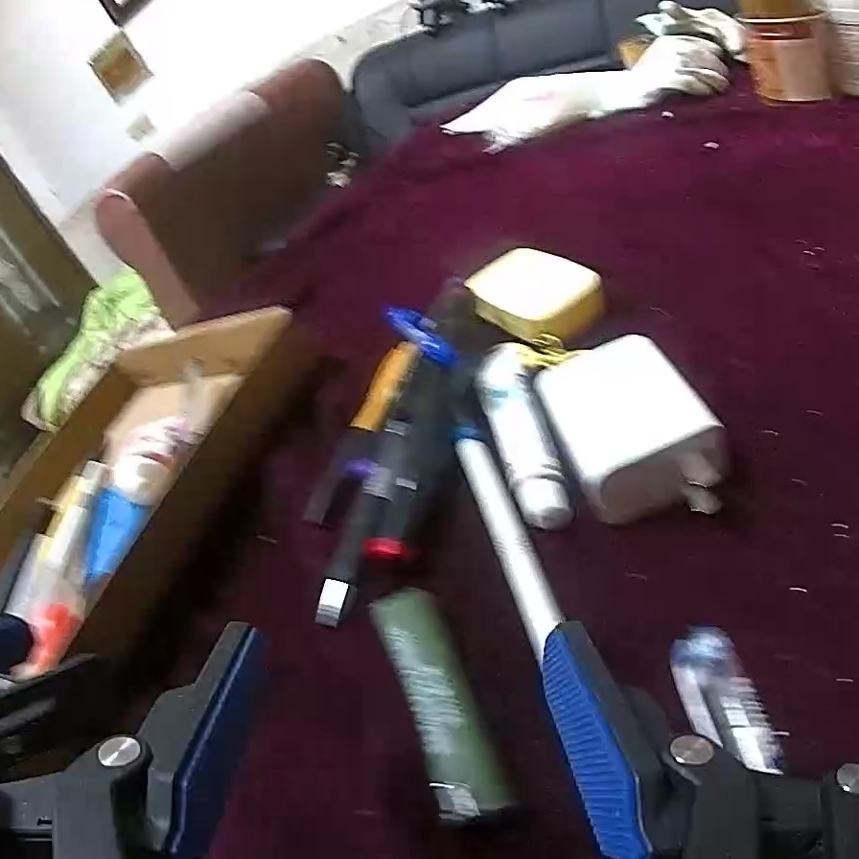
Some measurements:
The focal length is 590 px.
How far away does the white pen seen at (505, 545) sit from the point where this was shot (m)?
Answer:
The camera is 0.192 m from the white pen seen at (505, 545).
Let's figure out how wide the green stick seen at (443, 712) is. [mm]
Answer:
That'd be about 18 mm.
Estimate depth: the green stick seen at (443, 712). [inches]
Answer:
Somewhere near 6.1 in.
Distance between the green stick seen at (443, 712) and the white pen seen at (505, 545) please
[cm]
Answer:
Straight line: 6.1 cm.
